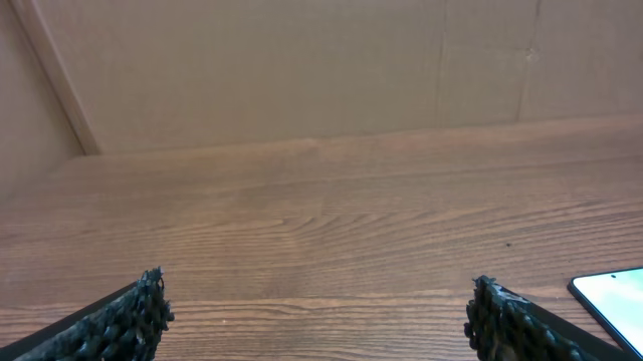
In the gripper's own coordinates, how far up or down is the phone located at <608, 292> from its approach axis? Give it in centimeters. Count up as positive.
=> -12.4
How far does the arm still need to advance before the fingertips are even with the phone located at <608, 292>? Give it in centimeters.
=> 12.5
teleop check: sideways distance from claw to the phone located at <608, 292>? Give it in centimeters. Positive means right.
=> +23.2
